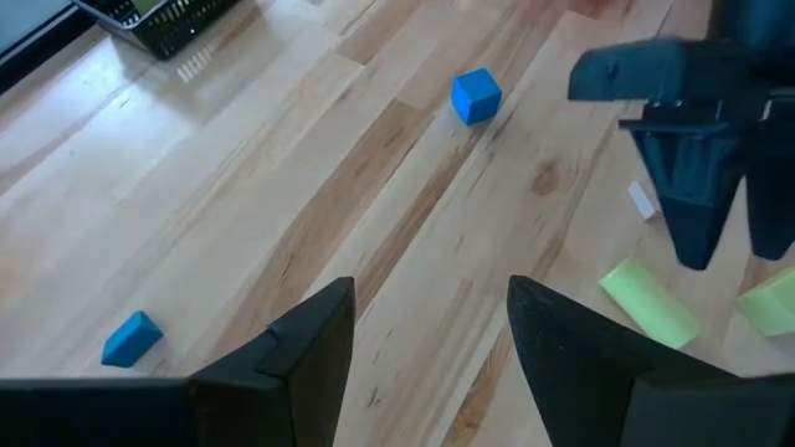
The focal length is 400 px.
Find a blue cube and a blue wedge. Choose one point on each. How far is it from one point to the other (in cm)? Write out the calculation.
Blue cube: at (475, 94), depth ≈ 33.2 cm
Blue wedge: at (131, 338), depth ≈ 26.3 cm
Offset in the image plane ≈ 30.1 cm
Depth offset = 33.2 − 26.3 = 6.9 cm
Straight-line distance = √(offset in the image plane² + depth offset²) = √(30.1² + 6.9²) = 30.9 cm
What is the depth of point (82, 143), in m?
0.354
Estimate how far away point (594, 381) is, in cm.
6.7
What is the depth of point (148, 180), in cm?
33.7
